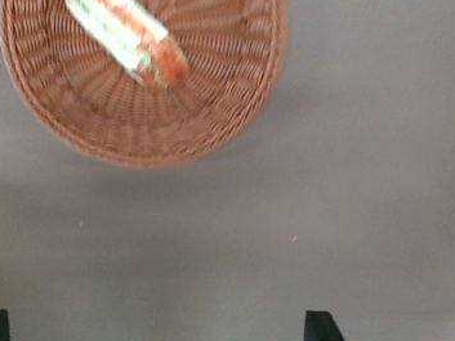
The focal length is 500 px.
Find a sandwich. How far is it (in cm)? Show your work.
Position in the image: (123, 28)
Edge pixels: (105, 49), (145, 10)
Size in the image = sqrt((145 - 105)^2 + (49 - 10)^2) = 56 px
Actual size: about 5.2 cm
Depth = focal length * actual size / size in the image = 500 * 5.2 / 56 = 46.4 cm
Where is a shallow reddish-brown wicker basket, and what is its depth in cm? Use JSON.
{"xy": [221, 63], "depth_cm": 56.2}
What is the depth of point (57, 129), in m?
0.54
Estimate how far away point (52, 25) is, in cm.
54.9
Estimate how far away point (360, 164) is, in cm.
61.6
